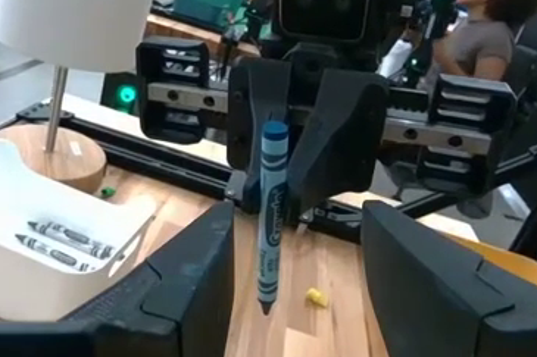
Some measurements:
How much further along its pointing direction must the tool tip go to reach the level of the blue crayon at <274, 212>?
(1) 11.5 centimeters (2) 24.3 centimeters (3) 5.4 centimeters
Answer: (3) 5.4 centimeters
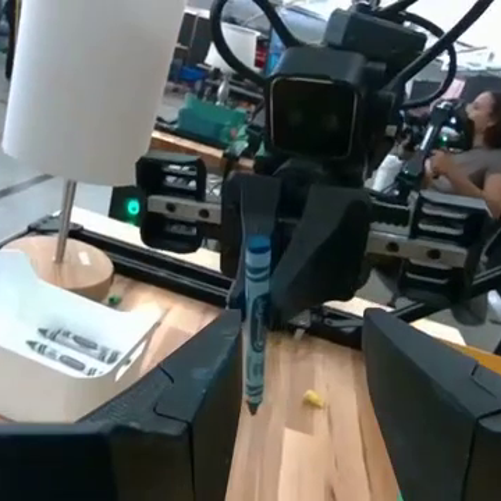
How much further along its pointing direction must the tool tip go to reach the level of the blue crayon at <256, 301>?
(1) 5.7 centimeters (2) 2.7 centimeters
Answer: (1) 5.7 centimeters
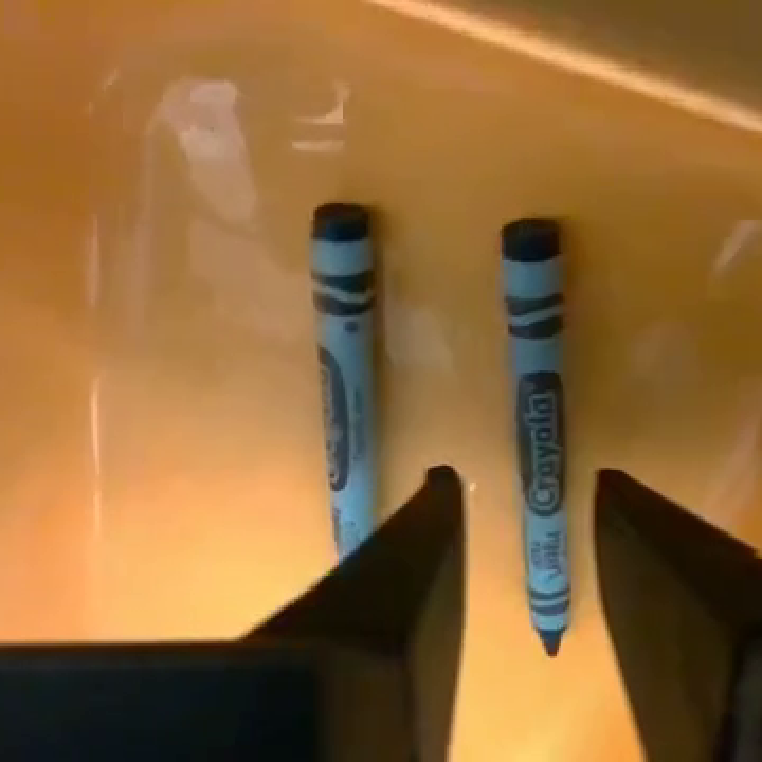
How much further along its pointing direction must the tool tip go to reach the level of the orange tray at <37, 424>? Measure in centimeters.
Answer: 0.6 centimeters
